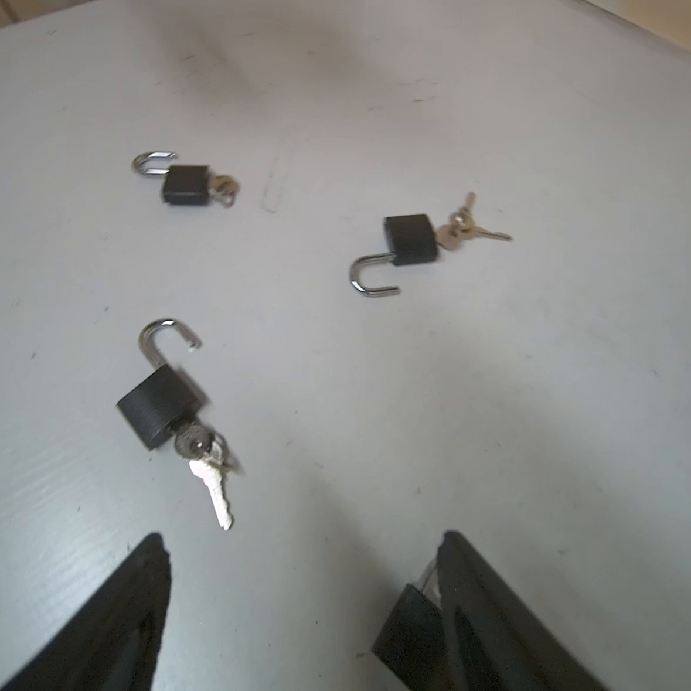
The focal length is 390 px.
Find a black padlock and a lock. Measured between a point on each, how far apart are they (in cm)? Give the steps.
Black padlock: pixel (410, 235), depth ~ 24.9 cm
Lock: pixel (191, 184), depth ~ 27.0 cm
Gap across the image ~ 14.9 cm
Depth gap = 27.0 - 24.9 = 2.1 cm
Straight-line distance = sqrt(gap across the image**2 + depth gap**2) = sqrt(14.9**2 + 2.1**2) = 15.0 cm
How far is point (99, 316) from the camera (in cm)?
23.2
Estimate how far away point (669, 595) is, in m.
0.170
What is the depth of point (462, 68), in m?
0.364
